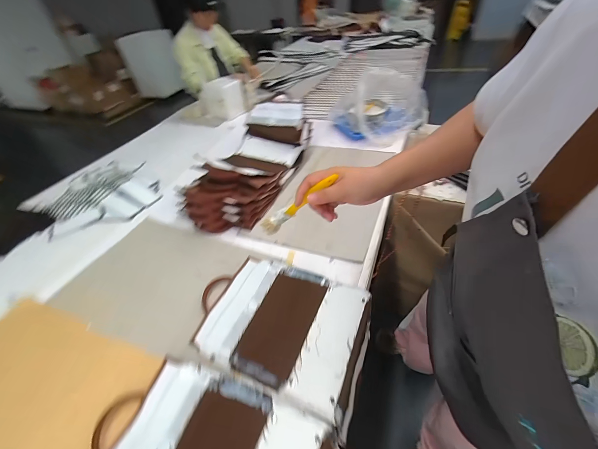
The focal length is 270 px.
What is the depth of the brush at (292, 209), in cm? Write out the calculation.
Edge pixels: (262, 229), (338, 177)
Actual size parallel to the image plane: about 14.5 cm
Apparent size = sqrt((338 - 262)^2 + (229 - 177)^2) = 92 px
Depth = focal length * actual size / apparent size = 270 * 14.5 / 92 = 42.6 cm
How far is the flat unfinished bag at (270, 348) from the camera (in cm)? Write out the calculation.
Edge pixels: (203, 320), (352, 415)
Actual size parallel to the image plane: about 37.0 cm
Apparent size = sqrt((352 - 203)^2 + (415 - 320)^2) = 177 px
Depth = focal length * actual size / apparent size = 270 * 37.0 / 177 = 56.4 cm
